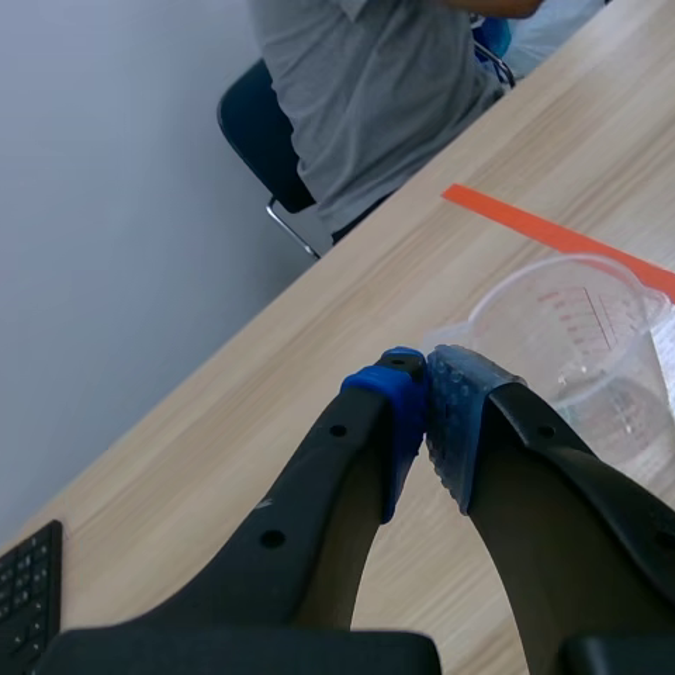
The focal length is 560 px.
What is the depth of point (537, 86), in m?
0.571
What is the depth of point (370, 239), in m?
0.552
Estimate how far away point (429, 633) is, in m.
0.290
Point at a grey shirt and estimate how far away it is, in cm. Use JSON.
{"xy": [380, 80], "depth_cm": 77.2}
